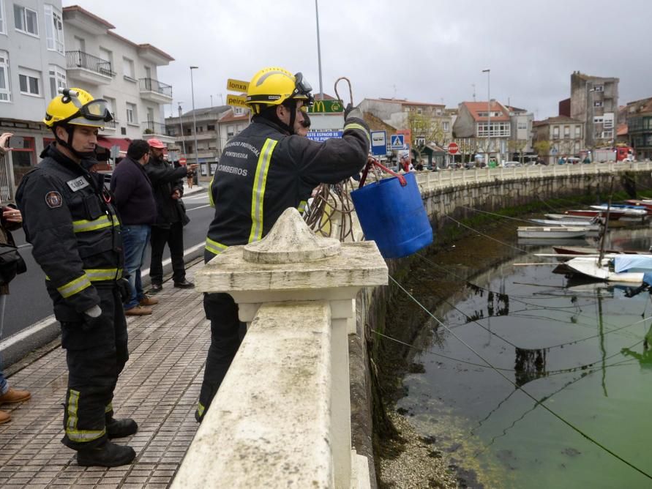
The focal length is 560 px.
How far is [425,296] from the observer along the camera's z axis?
16.4 m

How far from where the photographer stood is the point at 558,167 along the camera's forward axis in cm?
4252

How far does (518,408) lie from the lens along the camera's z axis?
913cm

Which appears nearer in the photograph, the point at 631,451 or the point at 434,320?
the point at 631,451

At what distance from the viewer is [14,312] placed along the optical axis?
675 cm

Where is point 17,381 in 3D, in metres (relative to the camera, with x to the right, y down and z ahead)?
(-2.39, 1.06, 4.45)

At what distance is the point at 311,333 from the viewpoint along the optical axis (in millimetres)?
1675

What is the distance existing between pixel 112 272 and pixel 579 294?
52.5ft

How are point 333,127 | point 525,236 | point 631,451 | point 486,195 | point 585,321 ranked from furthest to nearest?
1. point 486,195
2. point 525,236
3. point 585,321
4. point 333,127
5. point 631,451

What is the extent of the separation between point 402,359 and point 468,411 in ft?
7.81

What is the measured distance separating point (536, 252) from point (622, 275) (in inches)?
270

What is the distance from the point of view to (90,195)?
320 cm

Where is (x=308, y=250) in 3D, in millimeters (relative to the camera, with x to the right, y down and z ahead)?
(-64, 23, 2085)

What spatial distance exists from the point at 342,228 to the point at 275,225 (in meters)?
2.32

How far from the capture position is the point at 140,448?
3401mm

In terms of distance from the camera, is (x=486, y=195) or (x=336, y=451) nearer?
(x=336, y=451)

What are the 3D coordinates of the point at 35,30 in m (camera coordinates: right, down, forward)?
(-13.52, -9.97, 26.69)

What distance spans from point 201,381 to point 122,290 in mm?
1335

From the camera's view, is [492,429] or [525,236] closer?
[492,429]

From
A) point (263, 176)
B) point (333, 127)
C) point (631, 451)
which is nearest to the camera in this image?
point (263, 176)

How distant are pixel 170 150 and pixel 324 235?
42237 mm

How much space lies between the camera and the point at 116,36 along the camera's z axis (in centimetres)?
3557

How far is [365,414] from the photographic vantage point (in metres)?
4.44
